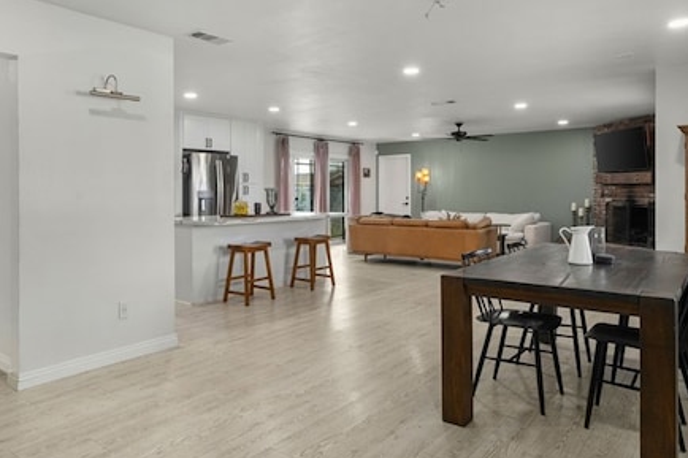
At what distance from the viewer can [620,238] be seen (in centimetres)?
965

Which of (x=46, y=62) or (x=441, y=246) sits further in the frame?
(x=441, y=246)

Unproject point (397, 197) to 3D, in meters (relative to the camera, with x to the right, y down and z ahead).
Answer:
(1.35, -0.84, 13.50)

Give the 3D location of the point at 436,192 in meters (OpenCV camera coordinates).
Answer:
(2.27, -0.92, 12.97)

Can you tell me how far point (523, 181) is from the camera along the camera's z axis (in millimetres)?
11673

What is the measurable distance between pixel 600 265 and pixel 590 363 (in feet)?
3.31

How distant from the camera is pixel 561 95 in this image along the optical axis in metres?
7.00

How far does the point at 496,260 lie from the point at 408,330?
62.2 inches

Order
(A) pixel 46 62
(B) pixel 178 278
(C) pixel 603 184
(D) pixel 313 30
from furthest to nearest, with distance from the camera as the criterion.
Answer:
(C) pixel 603 184, (B) pixel 178 278, (D) pixel 313 30, (A) pixel 46 62

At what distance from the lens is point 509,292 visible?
2.83 metres

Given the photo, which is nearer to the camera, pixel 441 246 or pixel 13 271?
pixel 13 271

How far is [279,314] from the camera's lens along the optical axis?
5.44 metres

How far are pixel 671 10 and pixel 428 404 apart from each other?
317cm

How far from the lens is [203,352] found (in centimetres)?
418

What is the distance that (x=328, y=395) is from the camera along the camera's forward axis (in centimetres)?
336

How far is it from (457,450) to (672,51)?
418 centimetres

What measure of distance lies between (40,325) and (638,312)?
3513 mm

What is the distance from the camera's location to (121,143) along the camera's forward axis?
3796 millimetres

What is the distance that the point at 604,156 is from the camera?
31.2 feet

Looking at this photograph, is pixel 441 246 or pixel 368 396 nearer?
pixel 368 396

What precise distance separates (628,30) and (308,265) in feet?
15.0

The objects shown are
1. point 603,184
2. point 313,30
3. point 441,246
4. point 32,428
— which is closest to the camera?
point 32,428

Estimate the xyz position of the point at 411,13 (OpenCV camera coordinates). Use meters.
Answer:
(0.47, -1.53, 3.62)
